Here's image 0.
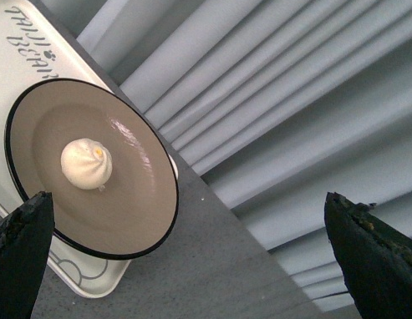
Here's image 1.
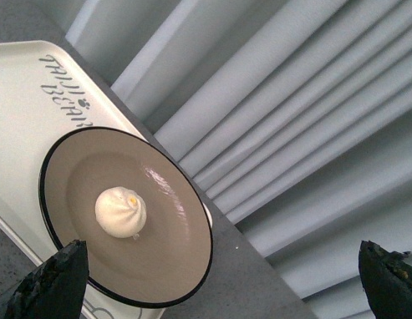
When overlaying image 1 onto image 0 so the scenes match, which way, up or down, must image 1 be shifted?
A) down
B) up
B)
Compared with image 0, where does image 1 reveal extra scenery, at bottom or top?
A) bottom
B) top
B)
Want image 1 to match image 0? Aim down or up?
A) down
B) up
A)
